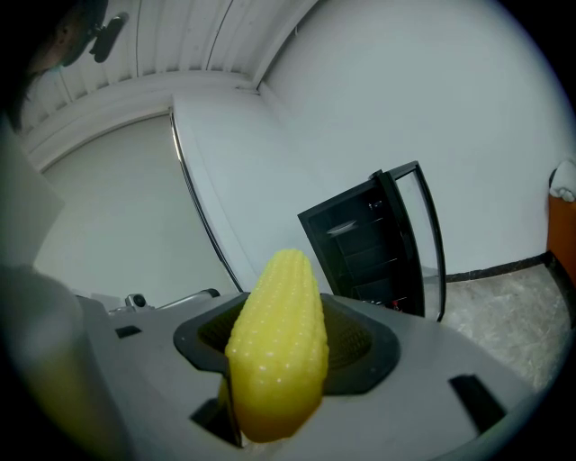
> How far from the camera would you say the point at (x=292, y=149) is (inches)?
Around 50.4 inches.
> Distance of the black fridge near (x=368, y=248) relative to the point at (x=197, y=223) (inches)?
Around 48.0 inches.
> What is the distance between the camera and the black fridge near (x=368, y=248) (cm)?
Around 77.8 centimeters.
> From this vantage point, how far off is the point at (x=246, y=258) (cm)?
Around 83.7 centimeters.
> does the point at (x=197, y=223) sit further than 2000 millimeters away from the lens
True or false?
False.
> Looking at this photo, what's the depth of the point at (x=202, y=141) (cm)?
Around 83.3 centimeters.
